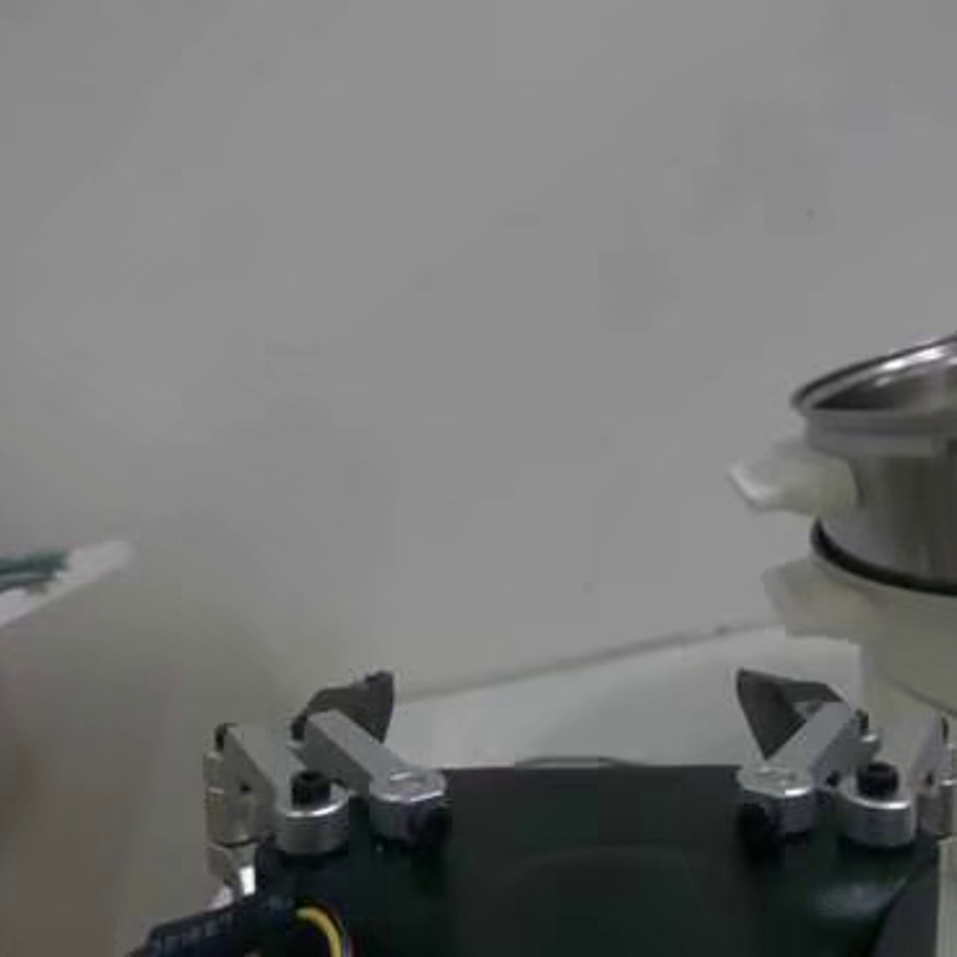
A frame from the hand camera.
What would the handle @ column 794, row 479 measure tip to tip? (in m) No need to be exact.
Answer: approx. 0.05 m
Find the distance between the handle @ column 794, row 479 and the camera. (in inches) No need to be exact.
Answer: approx. 14 in
